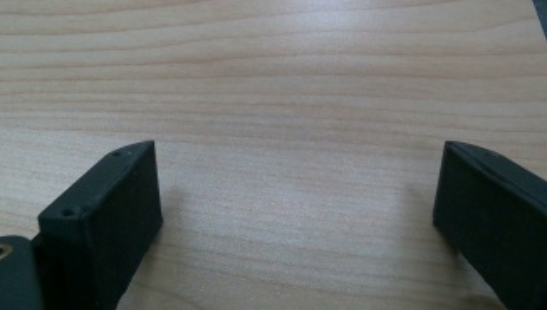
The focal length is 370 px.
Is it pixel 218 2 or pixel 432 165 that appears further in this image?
pixel 218 2

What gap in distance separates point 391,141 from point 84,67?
109 mm

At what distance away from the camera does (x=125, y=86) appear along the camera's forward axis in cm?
12.4

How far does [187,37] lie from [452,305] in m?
0.120

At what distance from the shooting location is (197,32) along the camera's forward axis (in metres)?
0.135

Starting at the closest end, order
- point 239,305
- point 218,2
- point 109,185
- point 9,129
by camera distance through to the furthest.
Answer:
point 109,185
point 239,305
point 9,129
point 218,2

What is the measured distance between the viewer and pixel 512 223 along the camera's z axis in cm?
6.8

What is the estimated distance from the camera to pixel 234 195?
4.26 inches

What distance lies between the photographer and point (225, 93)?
123 mm

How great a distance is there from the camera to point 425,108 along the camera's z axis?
122mm

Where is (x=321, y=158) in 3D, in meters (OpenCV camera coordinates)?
(0.015, 0.001, 0.114)

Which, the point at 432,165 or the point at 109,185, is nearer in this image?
the point at 109,185

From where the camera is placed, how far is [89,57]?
12.9cm

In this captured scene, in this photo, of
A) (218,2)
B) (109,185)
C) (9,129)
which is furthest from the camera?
(218,2)

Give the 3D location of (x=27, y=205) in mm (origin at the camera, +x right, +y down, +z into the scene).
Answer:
(-72, 15, 105)

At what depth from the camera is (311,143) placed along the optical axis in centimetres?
11.6

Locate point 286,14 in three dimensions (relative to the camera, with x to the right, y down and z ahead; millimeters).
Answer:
(5, -55, 140)

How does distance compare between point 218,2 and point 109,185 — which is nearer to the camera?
point 109,185

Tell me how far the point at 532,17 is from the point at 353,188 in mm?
107

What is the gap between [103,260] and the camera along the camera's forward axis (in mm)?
65

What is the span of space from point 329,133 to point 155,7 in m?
0.086

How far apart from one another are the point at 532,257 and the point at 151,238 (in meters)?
0.085
